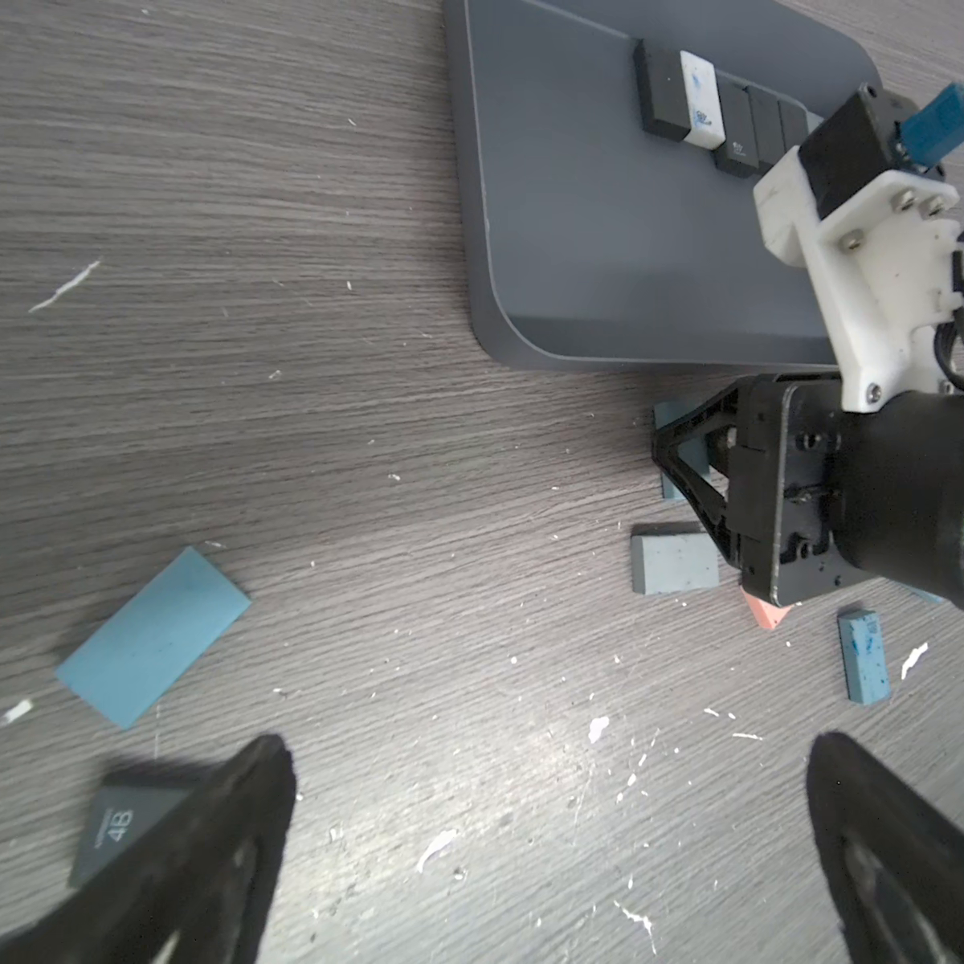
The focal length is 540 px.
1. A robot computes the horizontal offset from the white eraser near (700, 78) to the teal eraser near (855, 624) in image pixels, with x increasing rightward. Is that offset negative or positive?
positive
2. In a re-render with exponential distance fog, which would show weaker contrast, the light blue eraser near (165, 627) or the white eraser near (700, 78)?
the white eraser
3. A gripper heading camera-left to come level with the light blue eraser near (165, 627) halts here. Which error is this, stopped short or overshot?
stopped short
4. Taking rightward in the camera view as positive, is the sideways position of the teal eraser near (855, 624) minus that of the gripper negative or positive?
positive
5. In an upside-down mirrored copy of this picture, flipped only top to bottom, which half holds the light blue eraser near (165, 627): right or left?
left
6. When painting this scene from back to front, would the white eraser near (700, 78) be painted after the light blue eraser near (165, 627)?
no
